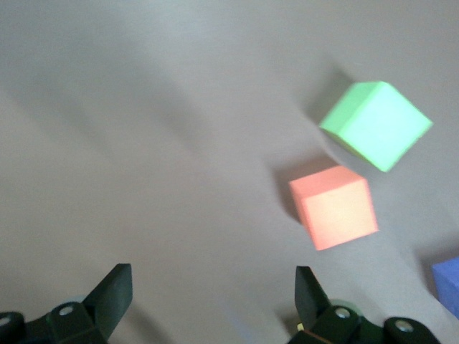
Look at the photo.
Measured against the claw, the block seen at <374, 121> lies right.
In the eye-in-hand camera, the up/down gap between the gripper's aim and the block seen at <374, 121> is 103mm up.
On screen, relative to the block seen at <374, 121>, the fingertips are lower.
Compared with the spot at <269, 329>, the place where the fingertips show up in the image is higher.
